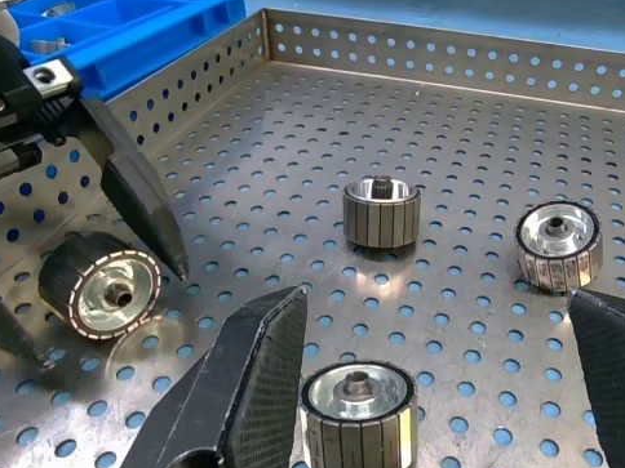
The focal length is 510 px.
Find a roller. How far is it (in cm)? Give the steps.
Position in the image: (357, 420)
Edge pixels: (306, 429), (416, 419)
Apparent size = √((416 - 306)² + (429 - 419)²) = 110 px
Physical size ≈ 3.5 cm
Distance from the camera = focal length × physical size / apparent size = 510 × 3.5 / 110 = 16.2 cm
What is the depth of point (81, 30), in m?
0.367
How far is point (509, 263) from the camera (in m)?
0.246
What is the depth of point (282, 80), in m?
0.404
